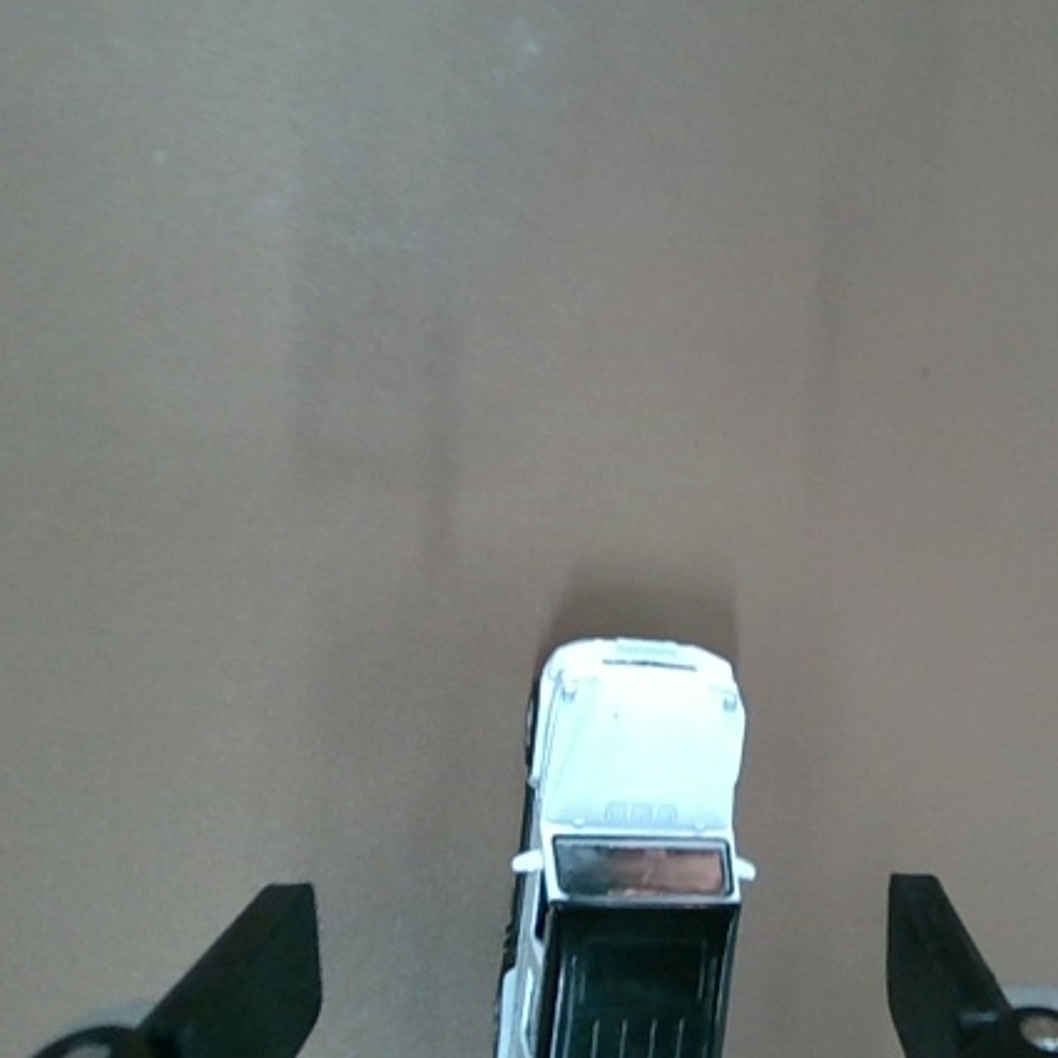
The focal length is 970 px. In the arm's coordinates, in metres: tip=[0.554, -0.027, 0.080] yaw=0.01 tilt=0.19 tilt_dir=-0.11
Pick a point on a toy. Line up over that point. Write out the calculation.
Toy: pixel (633, 899)
Spot straight below the gripper: (578, 782)
Error right in the picture ≈ 0.010 m
Error up in the picture ≈ -0.023 m
Picture right, in the arm's axes = (cos(yaw), sin(yaw)) = (cos(0.01), sin(0.01)) = (1.000, 0.010)
Picture up, in the arm's axes = (-sin(yaw), cos(yaw)) = (-0.010, 1.000)
Move = error right × picture right + error up × picture up = 0.010 × (1.000, 0.010) + (-0.023) × (-0.010, 1.000) = (0.010, -0.023) m
New position = tip + move = (0.554, -0.027) + (0.010, -0.023) = (0.564, -0.050) m
Distance to move = √(0.010² + (-0.023)²) = 0.025 m
Lined up already (within 0.02 m)? 0.025 ≥ 0.02, so no
